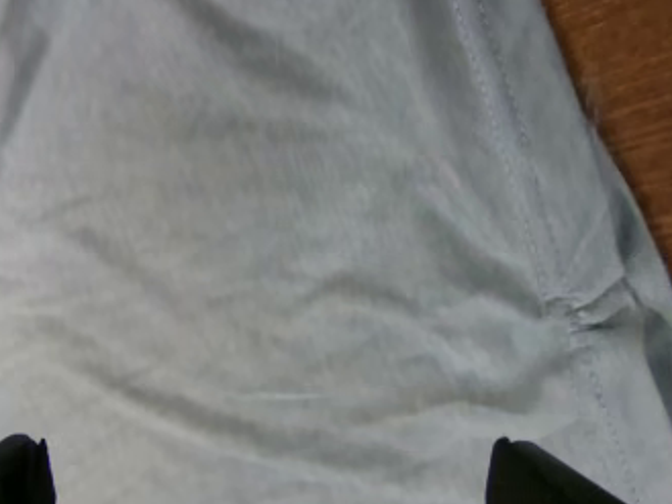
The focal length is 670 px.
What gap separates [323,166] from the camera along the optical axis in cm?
19.7

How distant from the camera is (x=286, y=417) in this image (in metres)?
0.232

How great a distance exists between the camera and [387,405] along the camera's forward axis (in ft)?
0.703

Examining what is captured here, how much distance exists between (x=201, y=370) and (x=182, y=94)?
0.325ft

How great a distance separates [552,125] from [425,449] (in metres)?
0.106

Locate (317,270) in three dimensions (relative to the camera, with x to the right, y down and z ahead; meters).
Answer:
(-0.006, 0.006, 0.208)

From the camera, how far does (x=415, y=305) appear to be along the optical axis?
0.655 ft

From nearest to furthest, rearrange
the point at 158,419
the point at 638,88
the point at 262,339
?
1. the point at 638,88
2. the point at 262,339
3. the point at 158,419

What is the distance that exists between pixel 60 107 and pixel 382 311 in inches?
5.29

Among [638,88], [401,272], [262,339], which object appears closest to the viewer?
[638,88]

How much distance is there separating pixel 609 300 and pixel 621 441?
0.041 metres

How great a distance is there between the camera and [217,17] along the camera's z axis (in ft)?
0.636

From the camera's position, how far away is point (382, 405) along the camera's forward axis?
21.5 centimetres

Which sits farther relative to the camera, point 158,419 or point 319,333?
point 158,419

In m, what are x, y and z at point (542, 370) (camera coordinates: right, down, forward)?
(0.056, 0.033, 0.191)

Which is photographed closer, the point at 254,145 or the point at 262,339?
the point at 254,145

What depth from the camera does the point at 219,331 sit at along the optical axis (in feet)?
0.760

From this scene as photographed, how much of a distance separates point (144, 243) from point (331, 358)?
0.078 metres

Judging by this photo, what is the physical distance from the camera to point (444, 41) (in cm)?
17.3

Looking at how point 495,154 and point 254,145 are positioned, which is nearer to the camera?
point 495,154

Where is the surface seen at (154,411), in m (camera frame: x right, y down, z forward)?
(-0.071, 0.062, 0.256)

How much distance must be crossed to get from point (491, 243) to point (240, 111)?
0.084 meters

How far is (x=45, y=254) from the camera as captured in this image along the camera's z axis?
0.252 m
